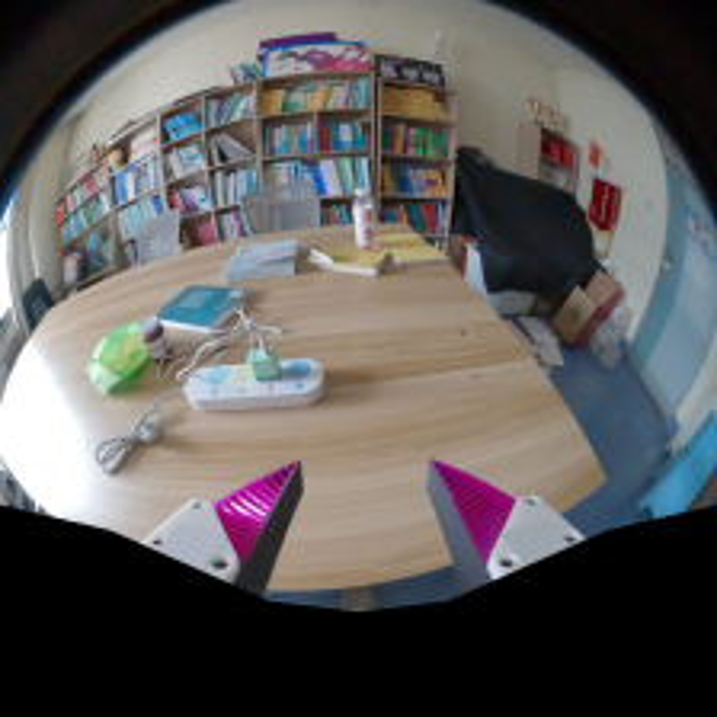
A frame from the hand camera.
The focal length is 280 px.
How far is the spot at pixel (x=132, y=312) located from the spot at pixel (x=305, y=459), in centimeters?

Around 76.5cm.

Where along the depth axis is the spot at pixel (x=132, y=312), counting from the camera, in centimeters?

Somewhere near 65.0cm.

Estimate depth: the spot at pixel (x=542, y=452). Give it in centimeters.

Close to 32.5cm.

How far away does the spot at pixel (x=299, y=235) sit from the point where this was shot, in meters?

The camera is 1.012m from the spot at pixel (x=299, y=235).

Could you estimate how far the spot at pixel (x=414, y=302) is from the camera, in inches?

Somewhere near 24.4in.

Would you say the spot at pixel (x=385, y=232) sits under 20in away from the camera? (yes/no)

no

